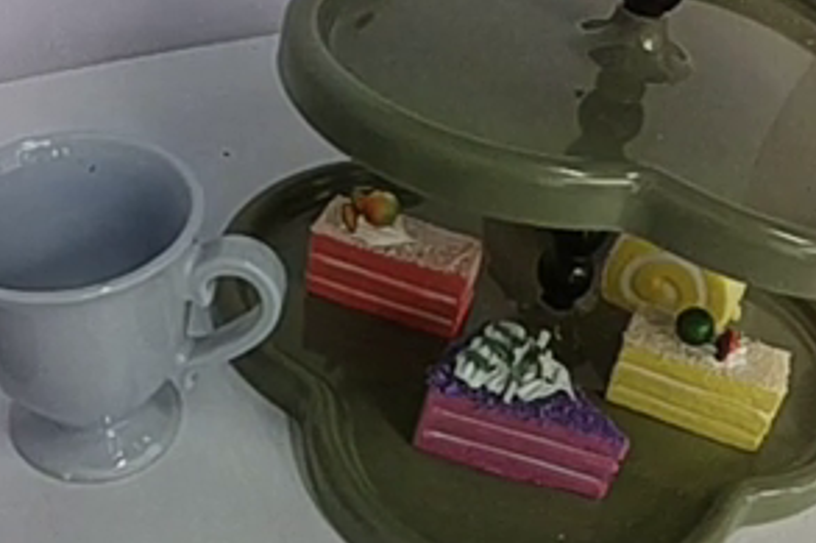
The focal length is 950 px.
Is the purple-pink cake at (522, 407) too wide for fingers limited to a 20 centimeters opening?

no

Moving the white cup horizontally to reach the yellow cake at (697, 371): right or left?

right

which direction does the purple-pink cake at (522, 407) need to be dragged to reach the yellow cake at (697, 371), right or left?

right

The white cup is where the red cake at (396, 260) has to end up. Which way does it move, left or right?

left

